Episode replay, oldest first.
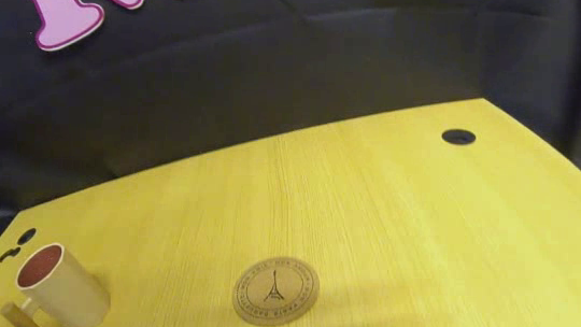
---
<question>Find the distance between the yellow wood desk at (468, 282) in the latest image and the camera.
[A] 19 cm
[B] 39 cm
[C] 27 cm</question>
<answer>C</answer>
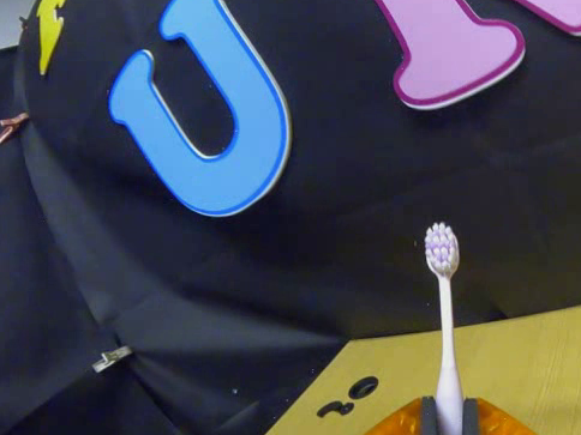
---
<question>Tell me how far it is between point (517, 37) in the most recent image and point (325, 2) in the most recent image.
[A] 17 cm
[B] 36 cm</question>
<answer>A</answer>
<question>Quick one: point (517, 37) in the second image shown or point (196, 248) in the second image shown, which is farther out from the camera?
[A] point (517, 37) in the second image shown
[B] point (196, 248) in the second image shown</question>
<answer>B</answer>
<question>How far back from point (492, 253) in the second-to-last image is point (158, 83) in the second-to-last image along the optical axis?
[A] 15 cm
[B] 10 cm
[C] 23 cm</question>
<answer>C</answer>
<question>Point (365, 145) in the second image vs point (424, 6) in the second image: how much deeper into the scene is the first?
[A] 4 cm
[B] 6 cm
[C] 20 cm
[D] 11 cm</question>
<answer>D</answer>
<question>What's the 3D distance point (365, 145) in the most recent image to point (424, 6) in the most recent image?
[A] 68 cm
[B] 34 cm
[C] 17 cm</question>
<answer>C</answer>
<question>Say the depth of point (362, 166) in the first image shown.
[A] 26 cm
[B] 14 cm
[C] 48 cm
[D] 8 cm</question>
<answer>C</answer>
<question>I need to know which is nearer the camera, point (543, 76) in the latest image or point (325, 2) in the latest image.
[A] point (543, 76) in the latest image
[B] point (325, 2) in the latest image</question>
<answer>A</answer>
